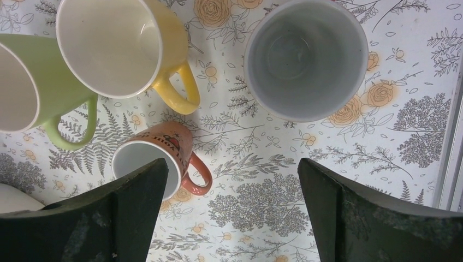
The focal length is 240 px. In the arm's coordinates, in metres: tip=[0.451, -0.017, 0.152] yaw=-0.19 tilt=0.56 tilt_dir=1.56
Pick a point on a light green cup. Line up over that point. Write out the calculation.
Light green cup: at (42, 91)
Going straight down, the gripper lands at: (247, 111)
Offset right in the image ≈ -0.162 m
Offset up in the image ≈ 0.038 m
Image right, in the arm's axes = (cos(yaw), sin(yaw)) = (cos(-0.19), sin(-0.19)) = (0.982, -0.189)
Image up, in the arm's axes = (-sin(yaw), cos(yaw)) = (0.189, 0.982)
Move = offset right × image right + offset up × image up = -0.162 × (0.982, -0.189) + 0.038 × (0.189, 0.982) = (-0.152, 0.068) m
Goal = tip + move = (0.451, -0.017) + (-0.152, 0.068) = (0.299, 0.051) m
Distance to move = √((-0.152)² + 0.068²) = 0.167 m
Lined up already (within 0.02 m)? 0.167 ≥ 0.02, so no
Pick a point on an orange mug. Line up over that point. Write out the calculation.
Orange mug: at (164, 141)
Going straight down, the gripper lands at: (247, 111)
Offset right in the image ≈ -0.072 m
Offset up in the image ≈ -0.012 m
Image right, in the arm's axes = (cos(yaw), sin(yaw)) = (cos(-0.19), sin(-0.19)) = (0.982, -0.189)
Image up, in the arm's axes = (-sin(yaw), cos(yaw)) = (0.189, 0.982)
Move = offset right × image right + offset up × image up = -0.072 × (0.982, -0.189) + (-0.012) × (0.189, 0.982) = (-0.073, 0.002) m
Goal = tip + move = (0.451, -0.017) + (-0.073, 0.002) = (0.378, -0.015) m
Distance to move = √((-0.073)² + 0.002²) = 0.073 m
Lined up already (within 0.02 m)? 0.073 ≥ 0.02, so no
